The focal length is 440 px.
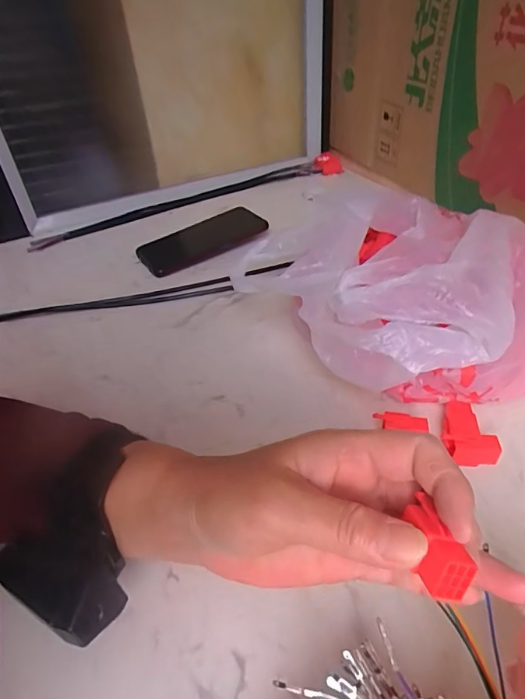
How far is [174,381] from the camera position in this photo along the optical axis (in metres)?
0.382

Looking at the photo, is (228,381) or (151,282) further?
(151,282)

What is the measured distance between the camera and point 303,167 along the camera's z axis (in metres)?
0.756

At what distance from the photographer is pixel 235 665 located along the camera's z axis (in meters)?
0.222

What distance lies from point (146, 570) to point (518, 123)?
529mm

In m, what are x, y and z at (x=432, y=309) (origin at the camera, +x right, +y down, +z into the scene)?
(0.107, -0.025, 0.276)

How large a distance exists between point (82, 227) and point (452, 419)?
1.749 ft

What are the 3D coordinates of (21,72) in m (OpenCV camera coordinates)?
(-0.276, -0.318, 0.501)

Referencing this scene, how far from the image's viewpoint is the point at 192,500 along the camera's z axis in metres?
0.198

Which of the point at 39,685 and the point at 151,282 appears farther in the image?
the point at 151,282

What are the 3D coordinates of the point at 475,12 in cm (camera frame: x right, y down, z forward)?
(23.6, -37.4, 48.6)

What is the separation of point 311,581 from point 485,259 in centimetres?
23.8

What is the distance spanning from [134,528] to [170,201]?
54.6 centimetres

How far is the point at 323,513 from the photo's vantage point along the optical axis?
0.174 metres

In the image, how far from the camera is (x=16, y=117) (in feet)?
1.743

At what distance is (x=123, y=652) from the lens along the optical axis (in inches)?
8.90

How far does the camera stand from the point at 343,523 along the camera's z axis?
0.172 metres

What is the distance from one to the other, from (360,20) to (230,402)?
640 millimetres

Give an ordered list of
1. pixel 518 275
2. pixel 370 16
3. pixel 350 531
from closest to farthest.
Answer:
pixel 350 531
pixel 518 275
pixel 370 16

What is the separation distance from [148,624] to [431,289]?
0.258 meters

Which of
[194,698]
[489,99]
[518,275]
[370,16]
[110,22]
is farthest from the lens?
[370,16]

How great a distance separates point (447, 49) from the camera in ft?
1.693
